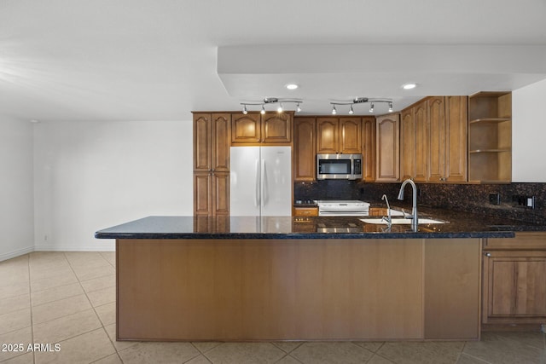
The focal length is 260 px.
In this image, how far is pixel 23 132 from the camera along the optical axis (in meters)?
4.51

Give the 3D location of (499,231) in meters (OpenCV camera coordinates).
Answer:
(1.63, 0.36, 1.88)

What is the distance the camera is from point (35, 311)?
102 inches

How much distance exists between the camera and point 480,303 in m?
2.07

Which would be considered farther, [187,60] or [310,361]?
[187,60]

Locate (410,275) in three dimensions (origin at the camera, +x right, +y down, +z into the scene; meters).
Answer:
(1.08, 0.73, 2.04)

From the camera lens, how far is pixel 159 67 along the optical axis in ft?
8.00

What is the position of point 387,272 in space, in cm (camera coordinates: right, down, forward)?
(90, 71, 204)

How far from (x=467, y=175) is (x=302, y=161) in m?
2.21

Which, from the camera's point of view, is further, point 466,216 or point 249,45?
point 466,216

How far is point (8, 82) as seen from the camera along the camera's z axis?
280cm

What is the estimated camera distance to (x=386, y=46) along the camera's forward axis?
6.62ft

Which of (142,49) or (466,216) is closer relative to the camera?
(142,49)

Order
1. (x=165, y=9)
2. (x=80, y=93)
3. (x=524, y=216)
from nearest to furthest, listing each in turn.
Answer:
(x=165, y=9) → (x=524, y=216) → (x=80, y=93)

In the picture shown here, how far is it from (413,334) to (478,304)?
0.56 meters

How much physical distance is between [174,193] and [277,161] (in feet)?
6.91

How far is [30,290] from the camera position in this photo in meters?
3.09

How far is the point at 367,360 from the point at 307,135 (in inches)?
124

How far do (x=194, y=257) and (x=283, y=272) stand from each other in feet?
2.29

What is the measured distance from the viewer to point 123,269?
203cm

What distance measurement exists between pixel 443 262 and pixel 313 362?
4.09 feet

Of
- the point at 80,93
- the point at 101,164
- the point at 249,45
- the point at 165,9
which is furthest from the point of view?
the point at 101,164

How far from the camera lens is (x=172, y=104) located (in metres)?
3.67
